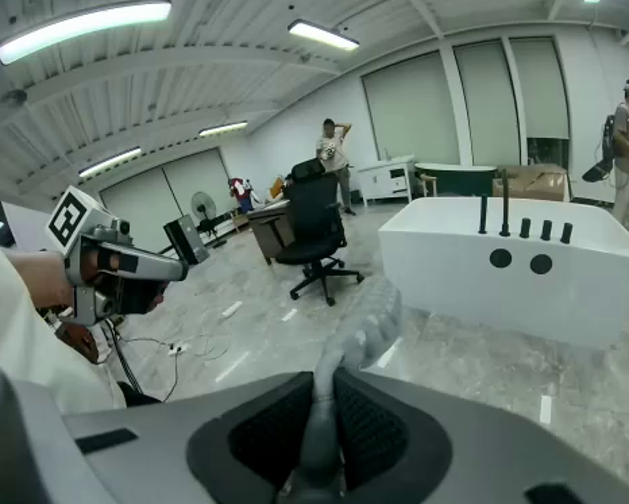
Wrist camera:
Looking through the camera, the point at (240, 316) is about 1.81 m away.
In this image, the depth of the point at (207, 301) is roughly 2.30 m.
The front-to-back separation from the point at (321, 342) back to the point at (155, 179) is 2.88 m.
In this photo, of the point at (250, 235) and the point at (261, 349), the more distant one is the point at (250, 235).
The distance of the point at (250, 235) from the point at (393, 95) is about 4.07 m.
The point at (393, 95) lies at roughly 3.11 m from the camera.
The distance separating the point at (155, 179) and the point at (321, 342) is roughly 5.37 m.
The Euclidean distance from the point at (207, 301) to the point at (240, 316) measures 0.79 m.
